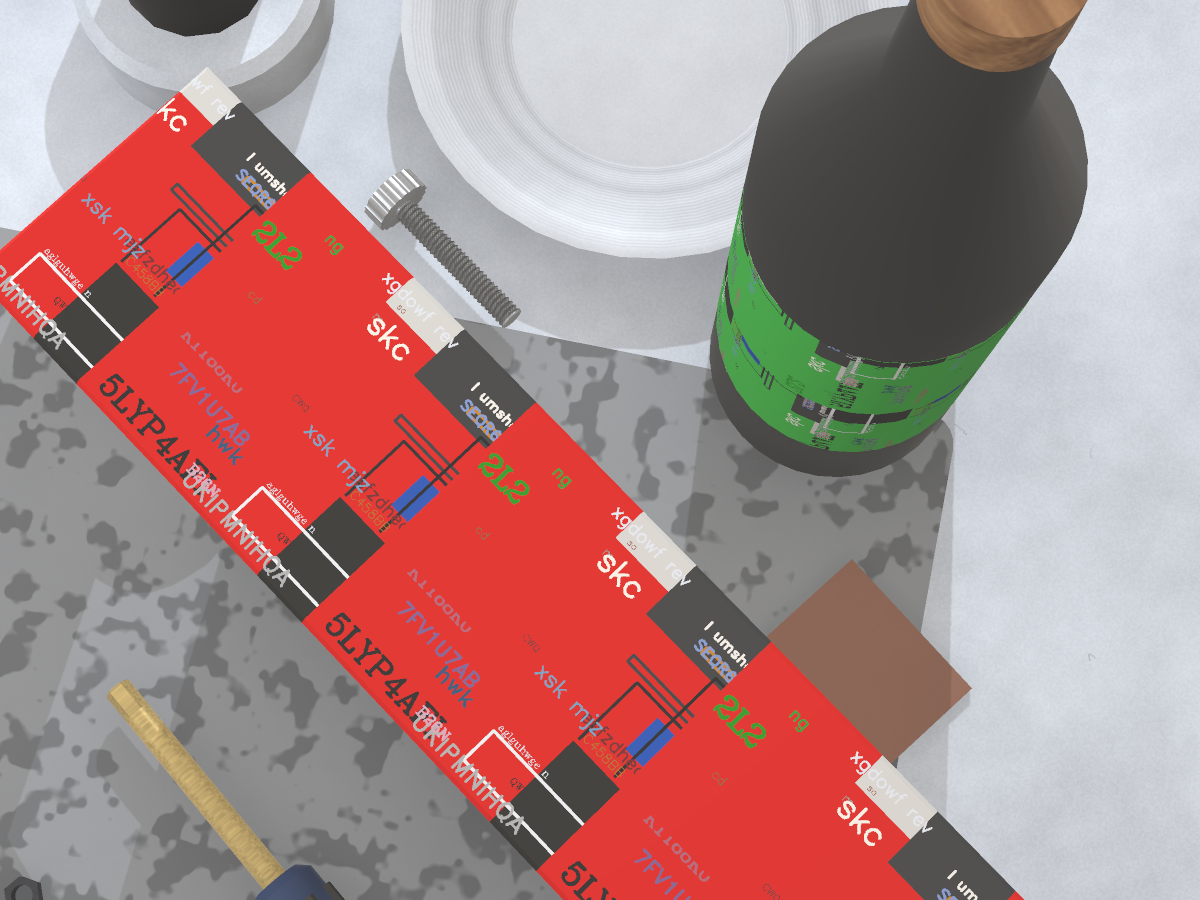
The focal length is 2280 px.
<question>Give me the direct distance from the bottle seen at (894, 225) to pixel (547, 123). In meters, please.</question>
<answer>Around 0.245 m, point to point.</answer>
<question>Find the depth of the bolt seen at (406, 211). In meters, please.</question>
<answer>It's about 0.693 m away.</answer>
<question>Of the two, pixel (241, 387) and pixel (582, 158), which is closest to the camera?</question>
<answer>Pixel (241, 387), by the look of it.</answer>
<question>Determine whether pixel (592, 891) is located at a distance greater than 0.2 m from the camera. (Y/N)</question>
<answer>Y</answer>
<question>From the bolt seen at (406, 211), how far is pixel (661, 4), in meters?</question>
<answer>About 0.106 m.</answer>
<question>What depth does the camera see the bottle seen at (894, 225) at, in meters?</question>
<answer>Roughly 0.483 m from the viewpoint.</answer>
